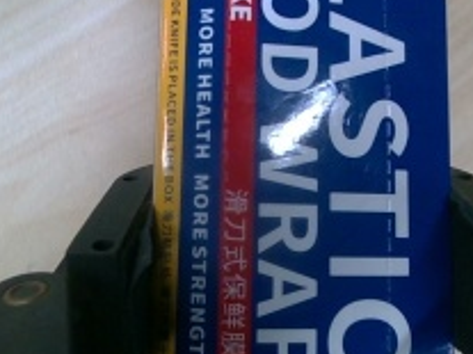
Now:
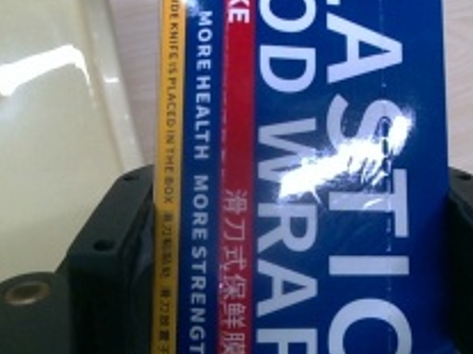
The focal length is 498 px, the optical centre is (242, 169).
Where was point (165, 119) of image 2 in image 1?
moved
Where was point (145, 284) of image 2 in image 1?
on the gripper
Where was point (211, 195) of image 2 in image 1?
moved
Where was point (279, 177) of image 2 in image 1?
moved
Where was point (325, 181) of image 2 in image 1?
moved
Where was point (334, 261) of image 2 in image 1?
moved
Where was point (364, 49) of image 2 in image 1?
moved
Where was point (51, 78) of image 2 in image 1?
out of view
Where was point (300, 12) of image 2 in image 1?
moved
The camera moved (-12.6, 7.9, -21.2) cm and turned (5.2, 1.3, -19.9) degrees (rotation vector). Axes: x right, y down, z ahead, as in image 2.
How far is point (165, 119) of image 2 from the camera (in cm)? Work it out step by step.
Match in image 1: it moved, so can't triangulate
Depth ≈ 8.9 cm
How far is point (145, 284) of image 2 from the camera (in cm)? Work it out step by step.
Match in image 1: it moves with the camera, so can't triangulate
Depth ≈ 7.9 cm
